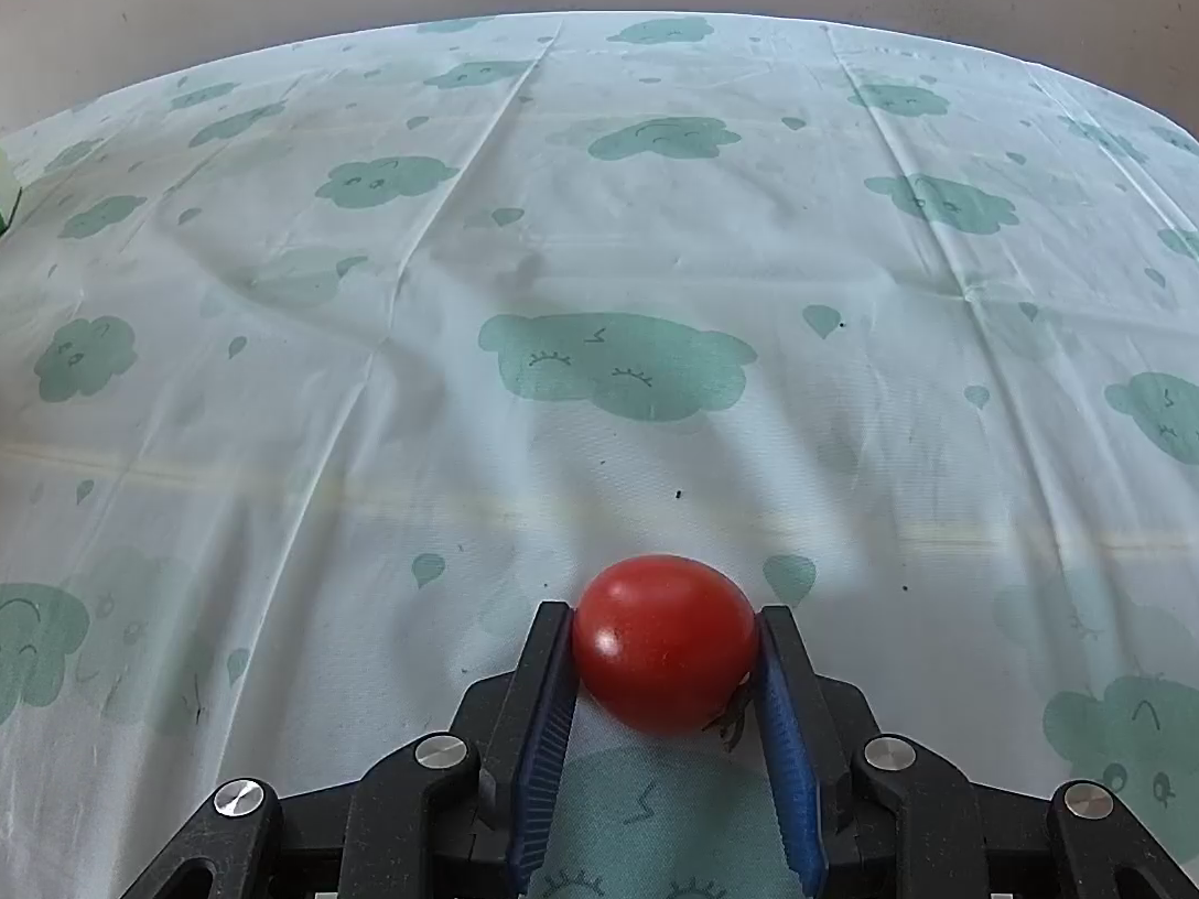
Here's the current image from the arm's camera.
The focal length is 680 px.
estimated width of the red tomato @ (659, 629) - 2.9cm.
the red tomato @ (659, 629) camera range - 10.2cm.
